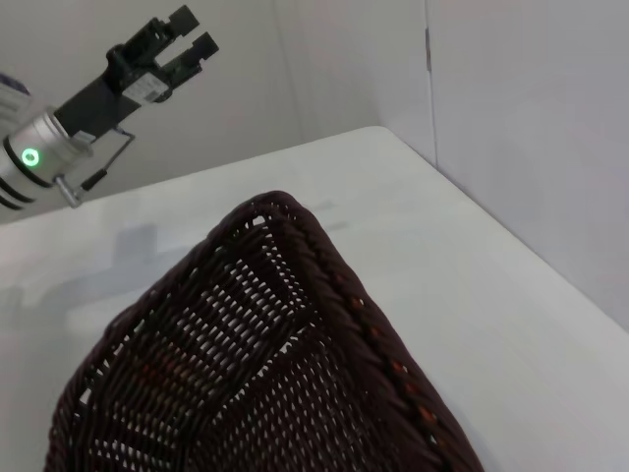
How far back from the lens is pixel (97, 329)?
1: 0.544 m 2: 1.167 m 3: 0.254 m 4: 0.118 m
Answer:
1: 0.544 m
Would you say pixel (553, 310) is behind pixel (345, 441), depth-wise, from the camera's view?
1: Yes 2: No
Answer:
1: Yes
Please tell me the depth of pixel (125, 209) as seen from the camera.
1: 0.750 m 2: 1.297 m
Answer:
1: 0.750 m
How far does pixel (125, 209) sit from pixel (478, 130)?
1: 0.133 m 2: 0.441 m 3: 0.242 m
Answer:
2: 0.441 m
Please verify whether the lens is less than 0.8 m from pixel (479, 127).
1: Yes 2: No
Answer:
1: Yes
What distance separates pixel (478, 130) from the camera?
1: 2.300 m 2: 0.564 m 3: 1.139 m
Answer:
2: 0.564 m
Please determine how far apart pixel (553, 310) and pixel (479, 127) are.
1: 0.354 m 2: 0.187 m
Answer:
2: 0.187 m
